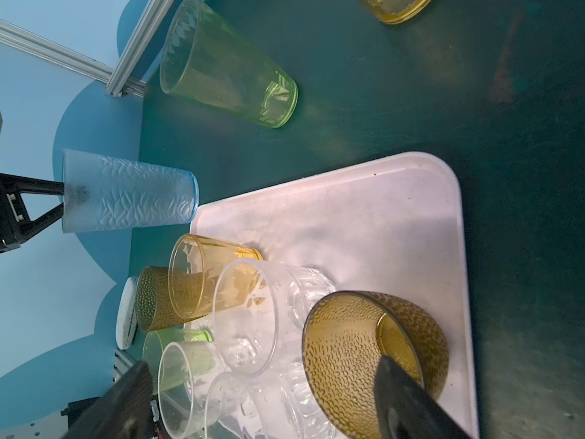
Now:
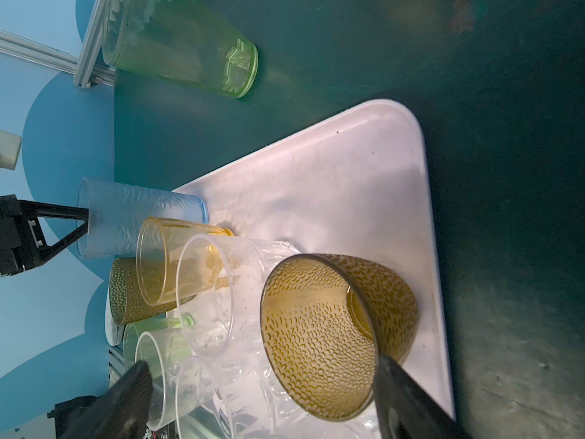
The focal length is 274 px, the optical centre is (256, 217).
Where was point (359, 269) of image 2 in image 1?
[403, 310]
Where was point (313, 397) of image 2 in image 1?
[351, 423]
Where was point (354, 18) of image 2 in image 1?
[397, 73]
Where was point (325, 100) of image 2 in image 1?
[363, 143]
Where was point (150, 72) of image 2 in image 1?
[202, 103]
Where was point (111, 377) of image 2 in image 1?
[115, 379]
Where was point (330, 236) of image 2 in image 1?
[361, 270]
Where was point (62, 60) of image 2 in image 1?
[98, 69]
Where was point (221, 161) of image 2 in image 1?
[252, 184]
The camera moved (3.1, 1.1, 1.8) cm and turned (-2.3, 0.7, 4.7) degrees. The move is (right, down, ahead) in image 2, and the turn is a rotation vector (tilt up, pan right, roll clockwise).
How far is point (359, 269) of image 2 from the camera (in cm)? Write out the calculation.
Match in image 1: (403, 310)
Lens distortion: small
Without the rotation = (403, 310) rotated by (2.3, -0.7, -4.7) degrees = (404, 285)
Disparity in x = 404 - 359 = 45 px
Pixels from centre = 404 - 256 = 148 px
Depth = (focal length * move right - pixels from centre * move ahead) / disparity = (274 * 3.1 - 148 * 1.8) / 45 = (849.4 - 266.4) / 45 = 583 / 45 = 13.0 cm
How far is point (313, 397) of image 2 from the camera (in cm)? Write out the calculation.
Match in image 1: (351, 423)
Lens distortion: small, but non-square pixels can throw off triangulation
Estimated depth ~ 14.3 cm
